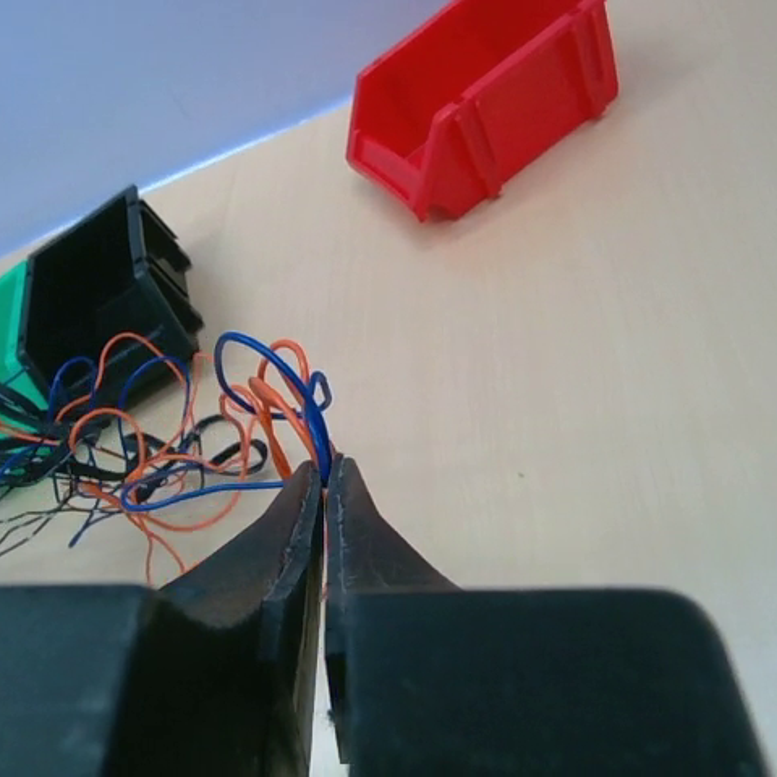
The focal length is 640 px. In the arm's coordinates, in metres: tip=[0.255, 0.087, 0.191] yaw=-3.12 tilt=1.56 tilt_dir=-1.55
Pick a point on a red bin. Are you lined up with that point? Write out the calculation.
Red bin: at (497, 76)
Spot straight below the gripper: (532, 671)
Error right in the picture ≈ 0.064 m (measured parallel to the ground, though from here the point appears left of the landing spot)
Error up in the picture ≈ 0.313 m
Picture right, in the arm's axes = (cos(yaw), sin(yaw)) = (cos(-3.12), sin(-3.12)) = (-1.000, -0.022)
Picture up, in the arm's axes = (-sin(yaw), cos(yaw)) = (0.022, -1.000)
Move = error right × picture right + error up × picture up = 0.064 × (-1.000, -0.022) + 0.313 × (0.022, -1.000) = (-0.057, -0.314) m
Target = tip + move = (0.255, 0.087) + (-0.057, -0.314) = (0.198, -0.227) m
Distance to move = √((-0.057)² + (-0.314)²) = 0.319 m
Lined up (within 0.02 m)? 0.319 ≥ 0.02, so no
